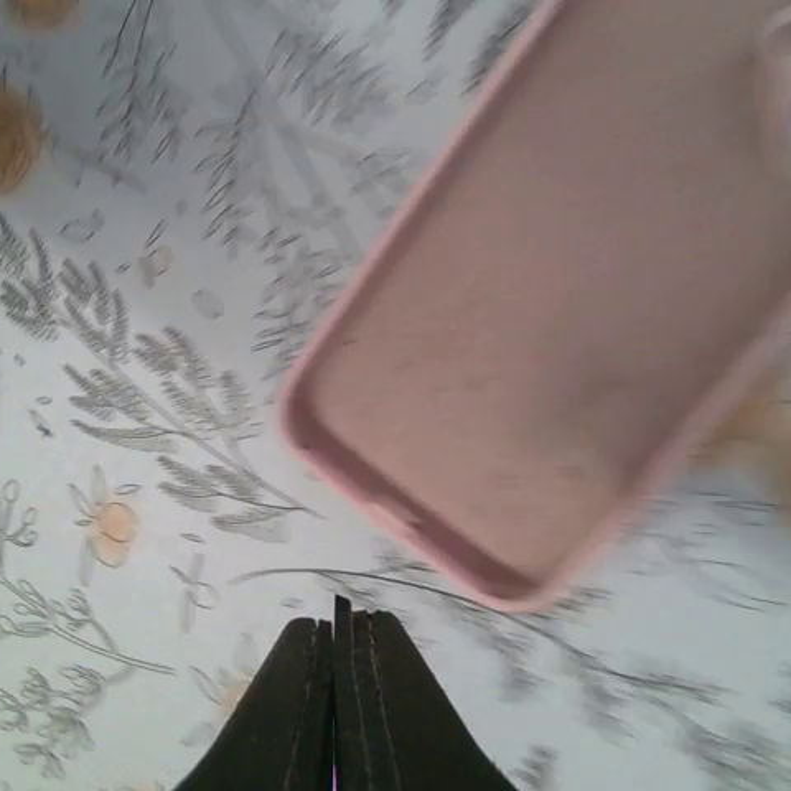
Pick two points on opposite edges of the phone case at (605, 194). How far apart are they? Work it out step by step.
Actual size ≈ 7.9 cm
Edges: (481, 100), (786, 333)
Size in the image = √((786 - 481)² + (333 - 100)²) = 384 px
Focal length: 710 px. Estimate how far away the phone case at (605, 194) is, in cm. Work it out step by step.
Depth = focal length · actual size / size in the image = 710 · 7.9 / 384 = 14.6 cm
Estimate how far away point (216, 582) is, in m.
0.179
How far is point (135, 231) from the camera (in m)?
0.174
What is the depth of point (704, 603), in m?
0.152
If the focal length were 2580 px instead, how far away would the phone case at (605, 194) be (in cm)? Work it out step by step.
Depth = focal length · actual size / size in the image = 2580 · 7.9 / 384 = 53.1 cm
